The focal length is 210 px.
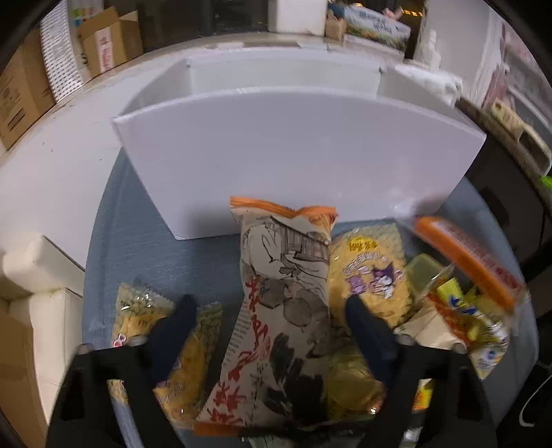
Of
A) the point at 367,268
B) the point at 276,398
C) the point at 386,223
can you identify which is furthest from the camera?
the point at 386,223

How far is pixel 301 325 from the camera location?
0.094 metres

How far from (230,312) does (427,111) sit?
0.194m

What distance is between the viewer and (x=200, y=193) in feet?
0.431

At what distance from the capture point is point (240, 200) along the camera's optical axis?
142 millimetres

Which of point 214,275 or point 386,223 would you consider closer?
point 214,275

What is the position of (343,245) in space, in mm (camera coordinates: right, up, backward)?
(53, -5, -152)

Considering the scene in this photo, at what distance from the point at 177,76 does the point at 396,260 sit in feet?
0.930

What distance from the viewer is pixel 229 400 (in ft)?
0.279

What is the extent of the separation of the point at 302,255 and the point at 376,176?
0.086m

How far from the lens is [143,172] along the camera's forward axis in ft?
0.350

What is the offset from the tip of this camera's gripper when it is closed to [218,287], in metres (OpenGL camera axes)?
(-0.040, -0.002, -0.023)

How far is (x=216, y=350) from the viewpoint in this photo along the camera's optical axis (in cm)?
12.8

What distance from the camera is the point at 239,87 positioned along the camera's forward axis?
23.0 centimetres

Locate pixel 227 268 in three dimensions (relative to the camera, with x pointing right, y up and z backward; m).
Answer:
(-0.035, -0.023, -0.162)

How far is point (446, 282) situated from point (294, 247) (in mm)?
115

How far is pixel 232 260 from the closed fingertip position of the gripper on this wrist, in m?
0.051

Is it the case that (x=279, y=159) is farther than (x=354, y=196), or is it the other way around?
(x=354, y=196)

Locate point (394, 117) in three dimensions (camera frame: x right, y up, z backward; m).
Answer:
(0.071, 0.071, -0.094)

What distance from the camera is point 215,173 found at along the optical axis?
0.120m

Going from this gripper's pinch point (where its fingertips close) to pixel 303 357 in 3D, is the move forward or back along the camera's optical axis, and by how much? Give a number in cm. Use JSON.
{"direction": "back", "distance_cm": 4.1}

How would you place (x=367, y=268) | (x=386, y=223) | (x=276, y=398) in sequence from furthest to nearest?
(x=386, y=223)
(x=367, y=268)
(x=276, y=398)

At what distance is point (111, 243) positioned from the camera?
0.171m

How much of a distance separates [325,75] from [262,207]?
23.8 centimetres

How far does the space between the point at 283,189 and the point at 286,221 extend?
0.093ft

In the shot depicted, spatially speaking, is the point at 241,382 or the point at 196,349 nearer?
the point at 241,382

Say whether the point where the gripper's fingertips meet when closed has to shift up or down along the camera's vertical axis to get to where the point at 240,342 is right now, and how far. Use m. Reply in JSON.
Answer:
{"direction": "down", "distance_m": 0.021}
